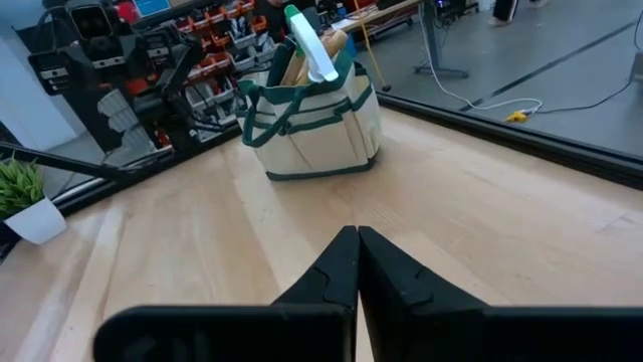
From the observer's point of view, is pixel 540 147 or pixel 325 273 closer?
pixel 325 273

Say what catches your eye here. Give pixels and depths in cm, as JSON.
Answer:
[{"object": "green spray bottle", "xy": [306, 38], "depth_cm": 32.0}, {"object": "bag", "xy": [313, 123], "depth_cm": 36.9}]

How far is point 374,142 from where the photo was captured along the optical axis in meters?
0.408

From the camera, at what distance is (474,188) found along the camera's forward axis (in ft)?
1.115

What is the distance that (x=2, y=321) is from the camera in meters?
0.415

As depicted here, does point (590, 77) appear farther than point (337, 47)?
Yes

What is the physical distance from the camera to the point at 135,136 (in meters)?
2.905

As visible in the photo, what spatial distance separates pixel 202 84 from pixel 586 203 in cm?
235.2

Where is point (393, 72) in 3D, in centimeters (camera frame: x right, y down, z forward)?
(79.8, -125.3, 368.2)

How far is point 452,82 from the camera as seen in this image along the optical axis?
289.0 centimetres

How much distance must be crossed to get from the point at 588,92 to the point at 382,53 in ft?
9.251

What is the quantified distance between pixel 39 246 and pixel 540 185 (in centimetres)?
77.9

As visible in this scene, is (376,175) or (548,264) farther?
(376,175)

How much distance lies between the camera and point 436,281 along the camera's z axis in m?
0.067

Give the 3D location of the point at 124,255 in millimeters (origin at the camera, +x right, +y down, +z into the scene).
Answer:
(-281, 102, 455)

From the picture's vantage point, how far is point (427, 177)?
383 mm

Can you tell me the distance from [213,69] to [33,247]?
1.856 meters

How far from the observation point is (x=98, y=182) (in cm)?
71.0
